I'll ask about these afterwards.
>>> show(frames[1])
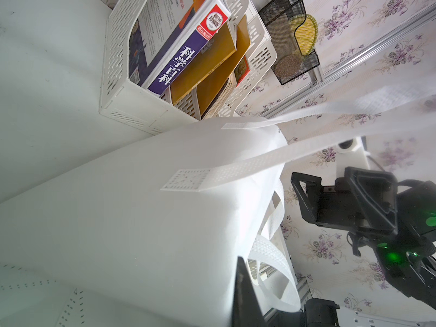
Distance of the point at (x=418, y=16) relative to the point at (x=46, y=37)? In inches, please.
45.3 inches
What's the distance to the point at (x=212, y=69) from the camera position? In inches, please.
11.8 inches
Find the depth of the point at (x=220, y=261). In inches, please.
3.1 inches
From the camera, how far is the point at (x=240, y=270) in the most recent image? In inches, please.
3.2 inches
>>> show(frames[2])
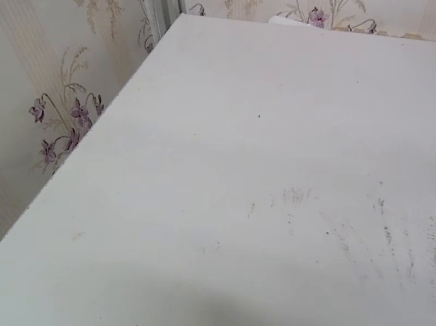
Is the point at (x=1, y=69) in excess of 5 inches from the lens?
Yes
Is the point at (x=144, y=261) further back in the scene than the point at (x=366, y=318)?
Yes
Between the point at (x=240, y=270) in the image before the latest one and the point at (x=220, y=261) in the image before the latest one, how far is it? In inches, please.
0.4 inches
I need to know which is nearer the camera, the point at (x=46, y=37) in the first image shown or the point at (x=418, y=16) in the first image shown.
The point at (x=46, y=37) in the first image shown
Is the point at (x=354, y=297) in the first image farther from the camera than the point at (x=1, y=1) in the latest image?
Yes
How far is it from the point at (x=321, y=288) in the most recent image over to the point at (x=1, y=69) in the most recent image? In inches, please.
11.8 inches
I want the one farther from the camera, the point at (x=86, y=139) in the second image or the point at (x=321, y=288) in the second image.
The point at (x=86, y=139) in the second image
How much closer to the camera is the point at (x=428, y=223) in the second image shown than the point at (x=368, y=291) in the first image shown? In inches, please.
15.5 inches
